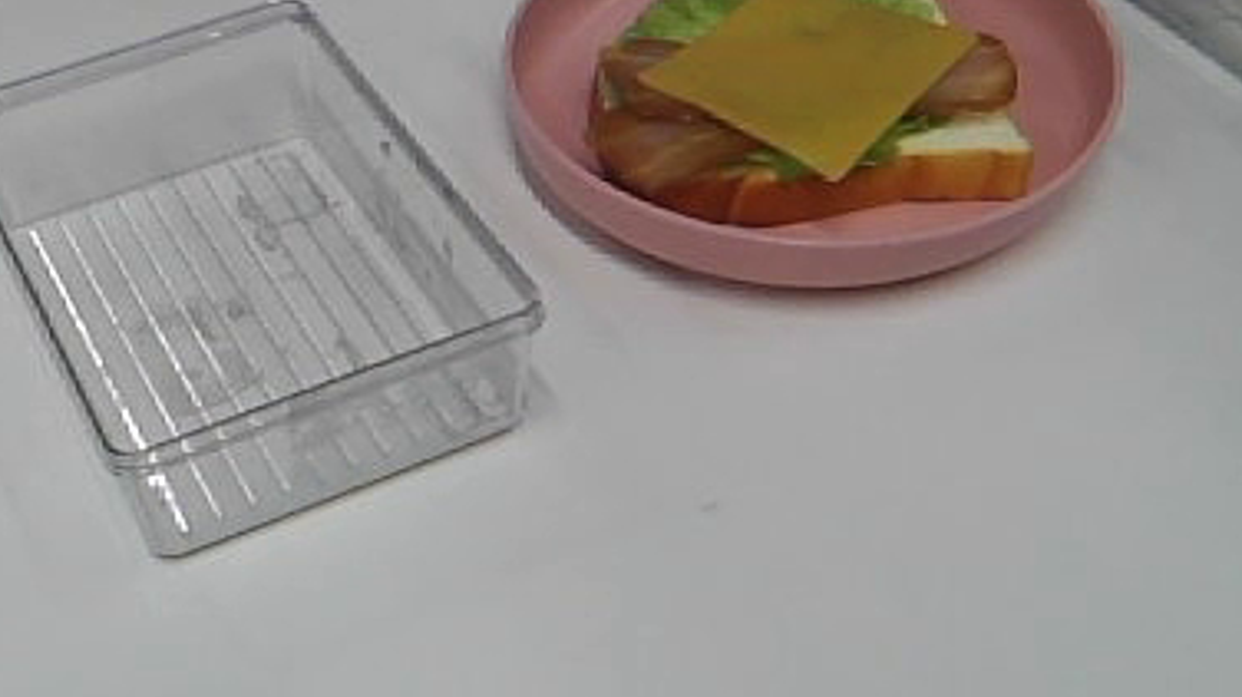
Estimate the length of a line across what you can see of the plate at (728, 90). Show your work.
Physical size ≈ 20.5 cm
Edges: (507, 90), (1121, 90)
Size in the image = 1121 - 507 = 614 px
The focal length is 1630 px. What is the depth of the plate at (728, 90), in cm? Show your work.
Distance from the camera = focal length * physical size / size in the image = 1630 * 20.5 / 614 = 54.4 cm
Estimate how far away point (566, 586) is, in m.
0.46
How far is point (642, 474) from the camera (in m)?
0.49
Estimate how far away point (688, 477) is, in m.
0.48
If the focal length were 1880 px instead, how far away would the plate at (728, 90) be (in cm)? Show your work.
Distance from the camera = focal length * physical size / size in the image = 1880 * 20.5 / 614 = 62.8 cm
